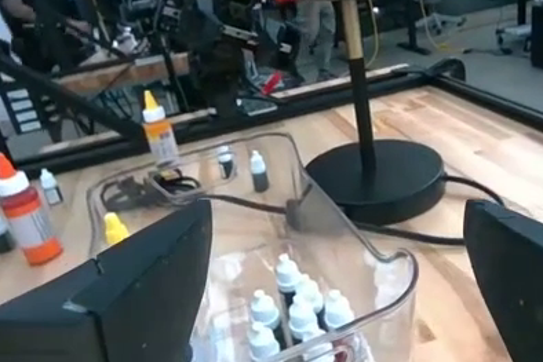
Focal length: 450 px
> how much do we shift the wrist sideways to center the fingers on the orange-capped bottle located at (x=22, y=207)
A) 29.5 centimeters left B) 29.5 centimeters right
A
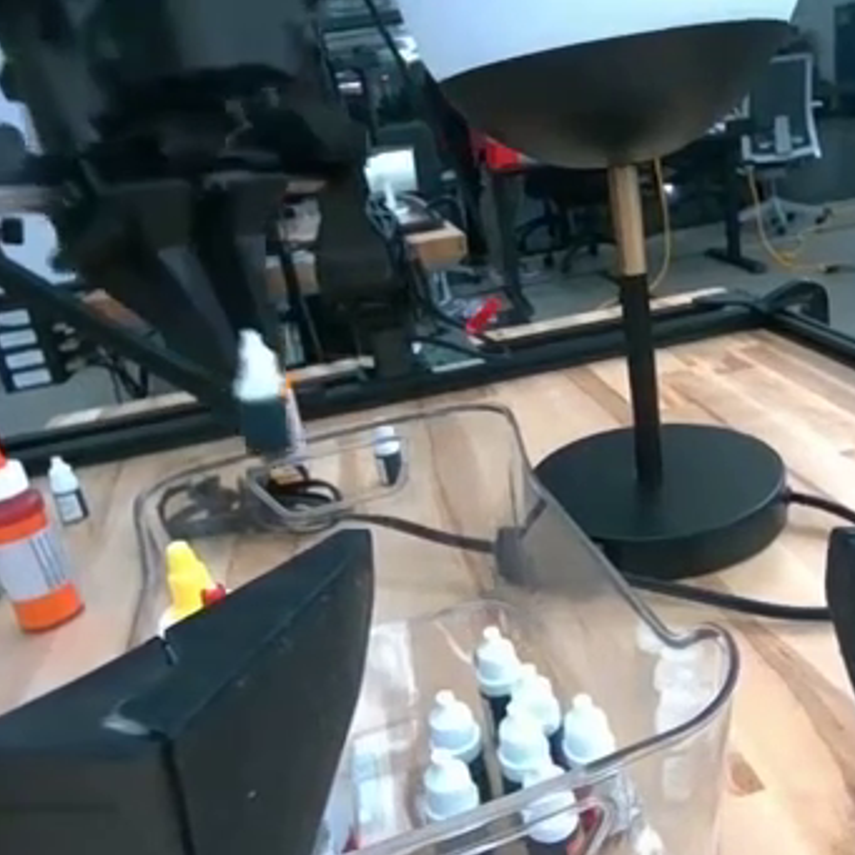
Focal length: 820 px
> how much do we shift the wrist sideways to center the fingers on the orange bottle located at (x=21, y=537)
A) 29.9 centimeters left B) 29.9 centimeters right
A
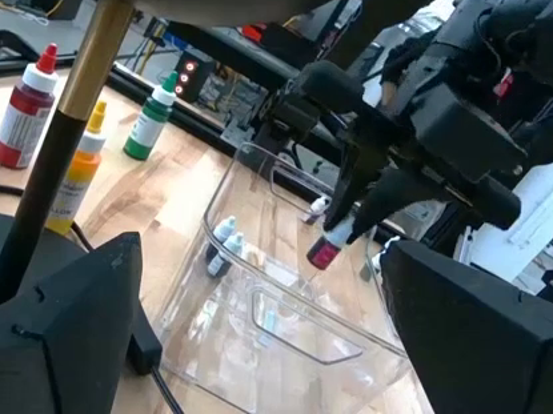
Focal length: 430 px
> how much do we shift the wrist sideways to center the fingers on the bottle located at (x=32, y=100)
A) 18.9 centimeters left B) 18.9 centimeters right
A
